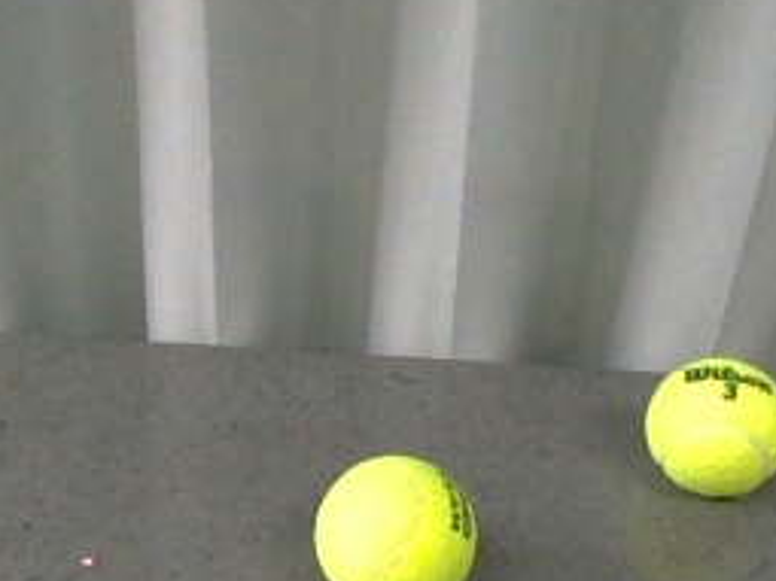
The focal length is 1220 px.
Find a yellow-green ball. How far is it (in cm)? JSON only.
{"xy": [719, 412], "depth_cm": 57.4}
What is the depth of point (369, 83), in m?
0.641
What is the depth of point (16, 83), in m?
0.651
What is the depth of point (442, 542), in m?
0.484
